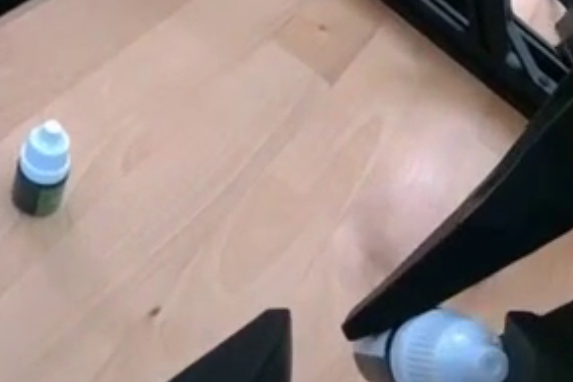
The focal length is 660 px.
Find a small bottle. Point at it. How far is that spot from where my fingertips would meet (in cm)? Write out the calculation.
Where the fingertips would meet: at (406, 340), depth ≈ 10.9 cm
Small bottle: at (43, 172), depth ≈ 23.5 cm
Ahead = object depth − fingertip depth = 23.5 − 10.9 = 12.6 cm
Right of the fingertips ≈ -11.8 cm
Down from the fingertips ≈ -3.9 cm
Total distance = √(ahead² + right² + down²) = √(12.6² + (-11.8)² + (-3.9)²) = 17.7 cm
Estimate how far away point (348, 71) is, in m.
0.36
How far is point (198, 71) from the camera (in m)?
0.32
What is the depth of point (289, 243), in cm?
29.2
